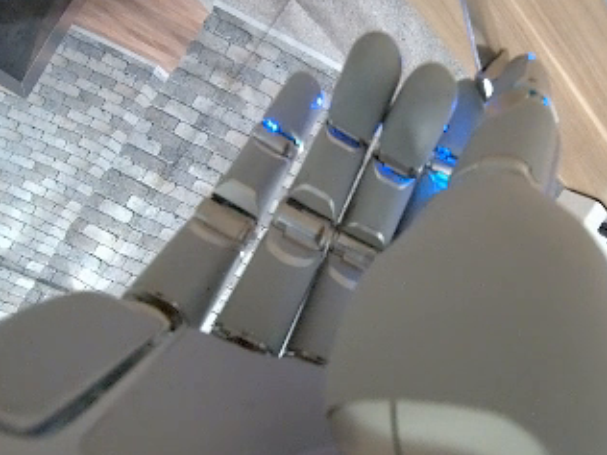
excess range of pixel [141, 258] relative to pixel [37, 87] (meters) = 0.09
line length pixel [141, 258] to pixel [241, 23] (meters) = 0.28
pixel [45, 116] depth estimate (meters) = 0.48
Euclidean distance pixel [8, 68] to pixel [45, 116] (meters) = 0.04
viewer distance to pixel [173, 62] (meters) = 0.49
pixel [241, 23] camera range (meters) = 0.49
